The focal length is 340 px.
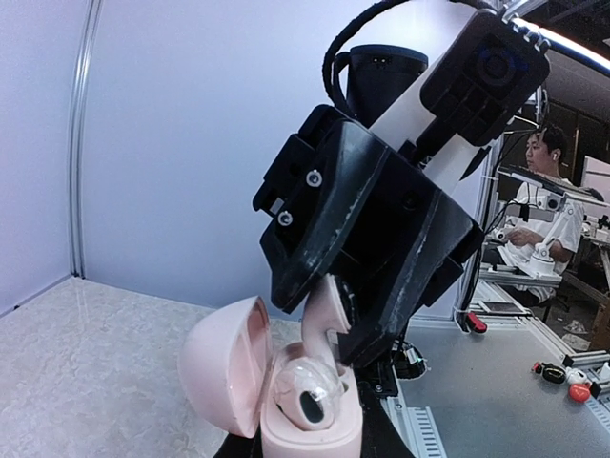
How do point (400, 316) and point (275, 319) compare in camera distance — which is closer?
point (400, 316)

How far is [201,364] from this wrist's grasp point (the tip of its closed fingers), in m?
0.047

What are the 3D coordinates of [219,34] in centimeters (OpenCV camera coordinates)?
(-19.7, -44.3, 66.2)

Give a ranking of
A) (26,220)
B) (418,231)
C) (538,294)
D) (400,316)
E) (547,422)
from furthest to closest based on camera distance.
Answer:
1. (538,294)
2. (26,220)
3. (547,422)
4. (418,231)
5. (400,316)

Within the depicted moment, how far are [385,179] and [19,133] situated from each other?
0.789 m

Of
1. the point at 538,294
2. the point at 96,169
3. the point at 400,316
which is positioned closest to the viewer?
the point at 400,316

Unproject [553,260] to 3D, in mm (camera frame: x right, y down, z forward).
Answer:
(1010, 123, 1117)

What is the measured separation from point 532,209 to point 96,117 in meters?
1.120

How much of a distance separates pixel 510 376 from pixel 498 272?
0.711m

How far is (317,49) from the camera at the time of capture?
0.662 meters

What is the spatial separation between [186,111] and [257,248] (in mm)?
358

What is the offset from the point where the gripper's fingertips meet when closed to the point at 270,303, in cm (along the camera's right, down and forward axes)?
(-8.6, 12.4, 68.7)

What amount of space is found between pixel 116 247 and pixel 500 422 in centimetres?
92.6

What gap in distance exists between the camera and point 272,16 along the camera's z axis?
2.129ft

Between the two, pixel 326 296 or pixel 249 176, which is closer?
pixel 326 296

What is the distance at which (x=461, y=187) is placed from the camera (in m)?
0.706

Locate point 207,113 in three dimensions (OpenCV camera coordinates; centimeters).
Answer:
(-22.2, -26.1, 70.4)

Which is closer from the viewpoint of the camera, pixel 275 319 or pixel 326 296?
pixel 326 296

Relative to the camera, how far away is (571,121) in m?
3.382

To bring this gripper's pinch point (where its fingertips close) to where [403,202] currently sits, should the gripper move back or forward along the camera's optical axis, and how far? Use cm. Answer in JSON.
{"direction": "forward", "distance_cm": 4.0}

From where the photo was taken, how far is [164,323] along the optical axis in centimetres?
62.1

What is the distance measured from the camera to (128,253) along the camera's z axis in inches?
31.08

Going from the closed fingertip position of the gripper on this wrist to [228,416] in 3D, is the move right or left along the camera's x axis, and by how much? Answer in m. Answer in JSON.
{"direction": "left", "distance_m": 0.016}

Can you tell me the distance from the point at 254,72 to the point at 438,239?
685 millimetres

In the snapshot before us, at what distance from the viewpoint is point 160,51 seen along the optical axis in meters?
0.674

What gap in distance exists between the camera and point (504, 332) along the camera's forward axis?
28.09 inches

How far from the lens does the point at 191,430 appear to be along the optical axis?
0.371 m
